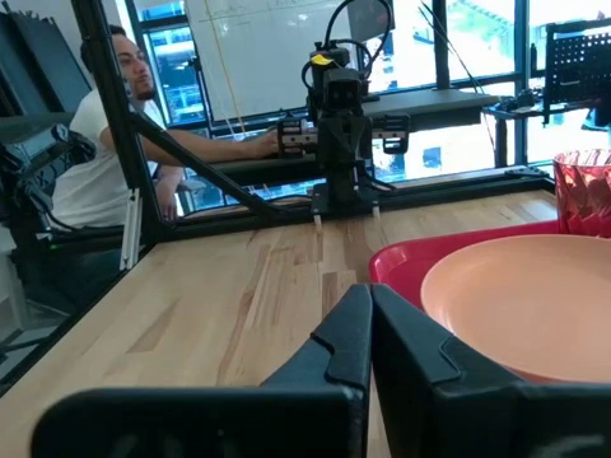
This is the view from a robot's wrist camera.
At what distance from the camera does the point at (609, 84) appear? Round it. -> About 2.1 metres from the camera.
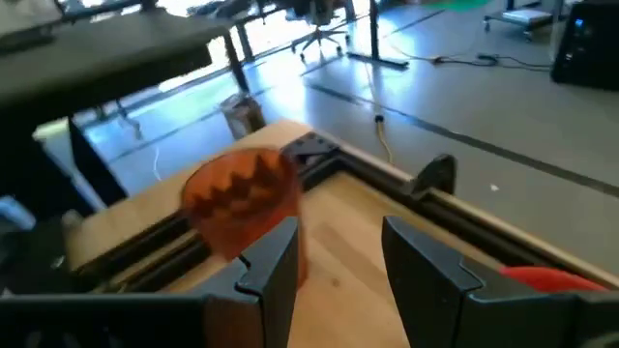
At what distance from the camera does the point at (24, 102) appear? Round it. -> About 0.4 metres from the camera.
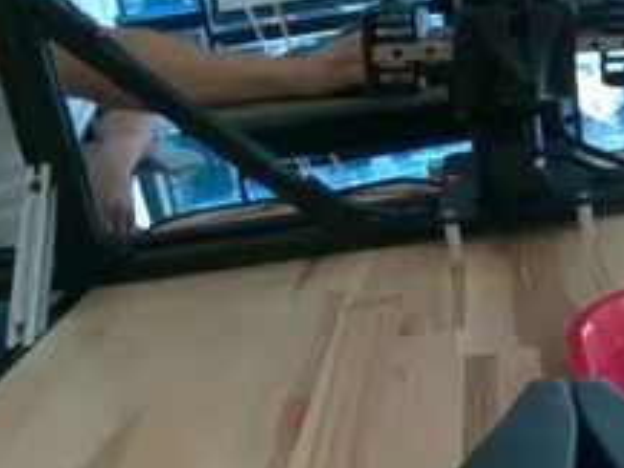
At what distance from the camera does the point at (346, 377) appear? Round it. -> About 0.6 metres from the camera.
